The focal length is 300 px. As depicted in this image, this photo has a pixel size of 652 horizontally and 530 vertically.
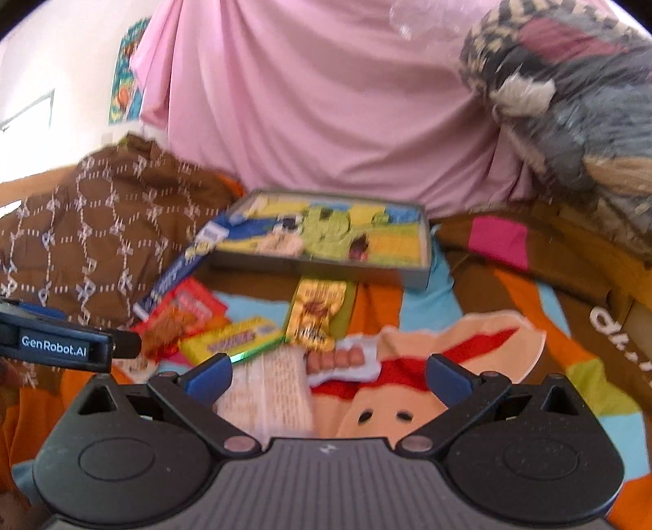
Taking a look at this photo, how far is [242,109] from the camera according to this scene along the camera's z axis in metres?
0.58

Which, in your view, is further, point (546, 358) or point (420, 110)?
point (420, 110)

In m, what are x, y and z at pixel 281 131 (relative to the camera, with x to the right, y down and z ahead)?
(-0.102, -0.324, 0.584)

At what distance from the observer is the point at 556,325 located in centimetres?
25.9

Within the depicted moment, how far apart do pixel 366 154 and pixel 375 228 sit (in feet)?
0.55

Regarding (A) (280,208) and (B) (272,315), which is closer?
(B) (272,315)

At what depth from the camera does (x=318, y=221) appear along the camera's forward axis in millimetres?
555

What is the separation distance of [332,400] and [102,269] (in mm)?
367

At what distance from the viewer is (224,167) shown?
2.020 feet

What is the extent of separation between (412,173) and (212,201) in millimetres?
398

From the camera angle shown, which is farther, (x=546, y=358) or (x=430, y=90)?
(x=430, y=90)

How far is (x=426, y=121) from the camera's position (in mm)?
538

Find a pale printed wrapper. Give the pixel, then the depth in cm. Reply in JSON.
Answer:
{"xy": [268, 391], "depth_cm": 24.7}

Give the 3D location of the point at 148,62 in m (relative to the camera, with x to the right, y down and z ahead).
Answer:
(-0.473, -0.577, 0.522)

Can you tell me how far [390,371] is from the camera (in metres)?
0.30

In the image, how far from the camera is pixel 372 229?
531mm

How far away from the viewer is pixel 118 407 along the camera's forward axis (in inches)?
2.32

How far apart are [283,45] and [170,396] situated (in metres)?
0.72
